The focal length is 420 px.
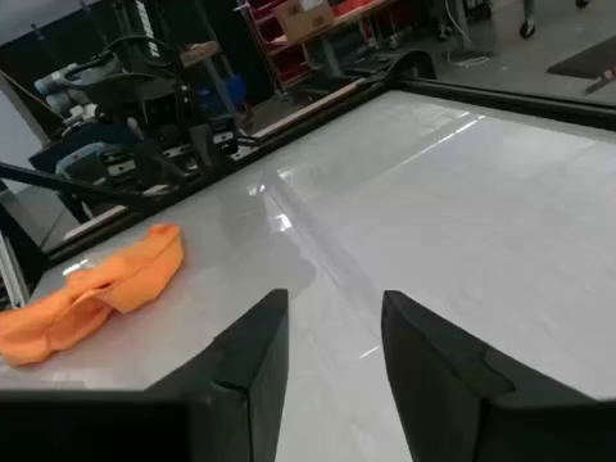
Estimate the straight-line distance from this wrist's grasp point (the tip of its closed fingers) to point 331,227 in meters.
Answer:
0.36

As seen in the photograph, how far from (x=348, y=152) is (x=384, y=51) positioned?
3451 mm

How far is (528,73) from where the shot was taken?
8.628 feet

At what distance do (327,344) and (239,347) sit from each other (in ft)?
0.88

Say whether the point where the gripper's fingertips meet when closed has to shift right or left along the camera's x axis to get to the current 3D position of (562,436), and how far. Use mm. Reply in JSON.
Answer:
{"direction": "right", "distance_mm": 19}

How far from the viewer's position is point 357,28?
11.448ft

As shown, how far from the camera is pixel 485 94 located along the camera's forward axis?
0.57 meters

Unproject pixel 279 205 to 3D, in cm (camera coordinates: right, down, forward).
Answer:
(-4.1, -3.5, 57.9)

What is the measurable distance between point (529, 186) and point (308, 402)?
28.3 cm

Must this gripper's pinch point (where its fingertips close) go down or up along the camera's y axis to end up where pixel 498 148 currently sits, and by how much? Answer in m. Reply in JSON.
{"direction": "up", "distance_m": 0.113}

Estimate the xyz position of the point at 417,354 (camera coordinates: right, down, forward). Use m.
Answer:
(0.021, 0.024, 0.080)

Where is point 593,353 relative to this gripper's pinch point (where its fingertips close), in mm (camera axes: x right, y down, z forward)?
(157, 52, 133)

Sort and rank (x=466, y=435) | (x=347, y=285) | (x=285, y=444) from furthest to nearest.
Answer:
(x=347, y=285) → (x=285, y=444) → (x=466, y=435)

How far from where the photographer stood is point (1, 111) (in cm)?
374.3

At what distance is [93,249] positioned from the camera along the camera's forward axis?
720mm

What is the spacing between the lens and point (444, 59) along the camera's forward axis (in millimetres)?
3469

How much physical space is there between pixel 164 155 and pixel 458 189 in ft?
1.16

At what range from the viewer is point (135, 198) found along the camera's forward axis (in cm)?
71.9

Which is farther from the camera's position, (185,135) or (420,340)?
(185,135)

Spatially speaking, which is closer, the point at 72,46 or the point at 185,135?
the point at 185,135

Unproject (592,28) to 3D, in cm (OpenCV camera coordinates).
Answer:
(191.7, -136.4, 282.3)

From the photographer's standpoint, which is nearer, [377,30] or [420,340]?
[420,340]

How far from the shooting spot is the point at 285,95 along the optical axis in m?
3.63

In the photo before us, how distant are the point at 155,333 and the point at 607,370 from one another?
39.0 centimetres

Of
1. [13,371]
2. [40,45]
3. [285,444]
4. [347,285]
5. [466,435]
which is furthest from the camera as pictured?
[40,45]

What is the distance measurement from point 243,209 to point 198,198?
160mm

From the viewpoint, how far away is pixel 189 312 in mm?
445
